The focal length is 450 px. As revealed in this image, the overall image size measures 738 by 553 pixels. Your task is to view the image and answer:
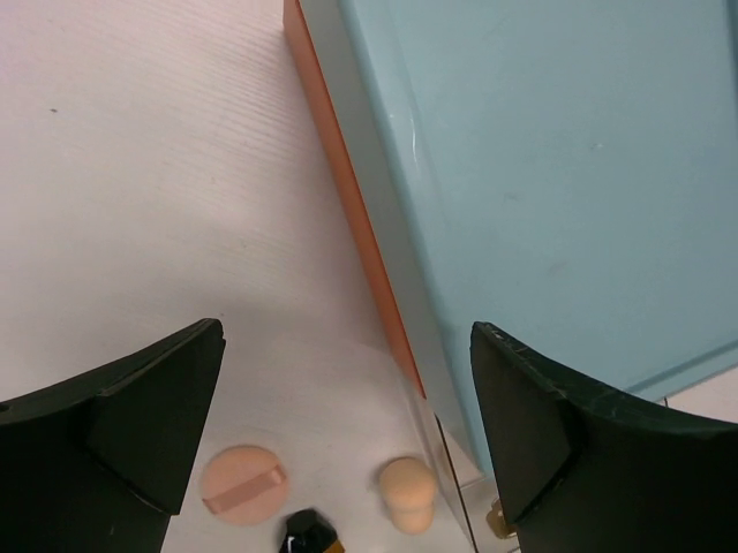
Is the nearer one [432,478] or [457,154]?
[457,154]

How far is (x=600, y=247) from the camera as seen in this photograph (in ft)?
0.58

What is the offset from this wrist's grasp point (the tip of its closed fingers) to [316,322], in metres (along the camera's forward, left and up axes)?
(0.163, 0.025, -0.012)

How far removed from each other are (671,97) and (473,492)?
12.11 inches

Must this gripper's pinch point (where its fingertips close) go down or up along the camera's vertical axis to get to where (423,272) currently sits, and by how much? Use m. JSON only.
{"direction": "up", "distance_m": 0.020}

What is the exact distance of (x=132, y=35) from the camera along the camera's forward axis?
0.26 m

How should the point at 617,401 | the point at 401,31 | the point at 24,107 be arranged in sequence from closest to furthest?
the point at 617,401 → the point at 401,31 → the point at 24,107

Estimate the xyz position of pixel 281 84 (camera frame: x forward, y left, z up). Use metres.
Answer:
(0.281, 0.049, 0.123)

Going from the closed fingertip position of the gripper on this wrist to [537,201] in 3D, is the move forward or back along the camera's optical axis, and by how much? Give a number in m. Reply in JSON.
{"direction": "forward", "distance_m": 0.019}

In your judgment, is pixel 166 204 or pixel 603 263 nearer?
pixel 603 263

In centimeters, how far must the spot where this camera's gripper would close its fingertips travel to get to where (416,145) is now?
6.8

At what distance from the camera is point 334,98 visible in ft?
0.66

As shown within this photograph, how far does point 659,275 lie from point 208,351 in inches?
6.92

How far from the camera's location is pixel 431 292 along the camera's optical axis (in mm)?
167

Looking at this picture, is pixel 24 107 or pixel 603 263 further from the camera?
pixel 24 107

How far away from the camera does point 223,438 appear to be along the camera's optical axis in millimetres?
314

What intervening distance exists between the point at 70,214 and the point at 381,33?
8.84 inches

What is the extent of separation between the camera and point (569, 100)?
0.16 metres

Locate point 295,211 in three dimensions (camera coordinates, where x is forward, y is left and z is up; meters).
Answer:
(0.296, 0.042, 0.045)

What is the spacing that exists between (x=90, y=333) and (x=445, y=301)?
23.6 cm

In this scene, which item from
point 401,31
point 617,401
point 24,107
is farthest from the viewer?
point 24,107

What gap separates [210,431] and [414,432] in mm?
148

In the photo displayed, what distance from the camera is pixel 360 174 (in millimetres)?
207

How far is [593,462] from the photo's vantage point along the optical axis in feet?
0.23

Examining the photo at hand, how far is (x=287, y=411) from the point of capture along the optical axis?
1.048 feet

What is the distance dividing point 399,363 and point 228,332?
0.12 metres

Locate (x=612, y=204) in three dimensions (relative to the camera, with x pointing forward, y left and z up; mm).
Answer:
(174, -98, 30)
